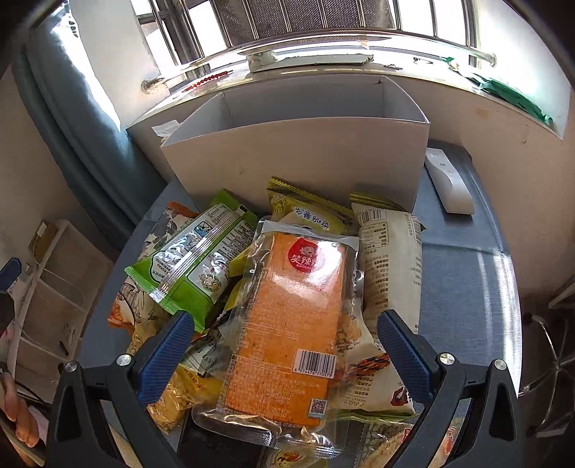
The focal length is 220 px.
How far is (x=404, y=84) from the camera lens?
0.256 metres

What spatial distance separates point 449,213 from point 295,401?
0.266 metres

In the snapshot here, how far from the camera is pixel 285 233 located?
0.547 ft

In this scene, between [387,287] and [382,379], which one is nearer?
[382,379]

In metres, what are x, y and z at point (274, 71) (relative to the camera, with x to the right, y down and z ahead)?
(-0.021, -0.392, 0.376)

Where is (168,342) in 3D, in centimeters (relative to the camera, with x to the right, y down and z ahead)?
(-5.0, 4.1, 8.0)

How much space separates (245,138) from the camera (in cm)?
18.9

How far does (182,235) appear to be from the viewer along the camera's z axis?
183 millimetres

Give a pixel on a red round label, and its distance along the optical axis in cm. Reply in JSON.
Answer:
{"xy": [304, 255], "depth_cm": 15.2}

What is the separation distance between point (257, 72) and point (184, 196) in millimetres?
359

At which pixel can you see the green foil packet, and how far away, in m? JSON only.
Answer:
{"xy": [196, 266], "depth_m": 0.174}

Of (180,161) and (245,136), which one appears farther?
(180,161)

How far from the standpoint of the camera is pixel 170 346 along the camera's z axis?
8.1 cm

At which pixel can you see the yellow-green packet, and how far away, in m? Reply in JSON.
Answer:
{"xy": [309, 215], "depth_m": 0.188}

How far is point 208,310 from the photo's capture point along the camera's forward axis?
0.526 feet

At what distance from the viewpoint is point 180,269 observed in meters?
0.166

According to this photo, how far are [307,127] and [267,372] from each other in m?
0.184

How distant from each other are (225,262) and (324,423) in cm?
14.9

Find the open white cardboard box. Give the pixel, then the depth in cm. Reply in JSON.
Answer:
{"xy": [298, 158], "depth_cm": 19.9}

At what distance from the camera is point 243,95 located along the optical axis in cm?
32.0

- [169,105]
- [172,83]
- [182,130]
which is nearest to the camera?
[182,130]
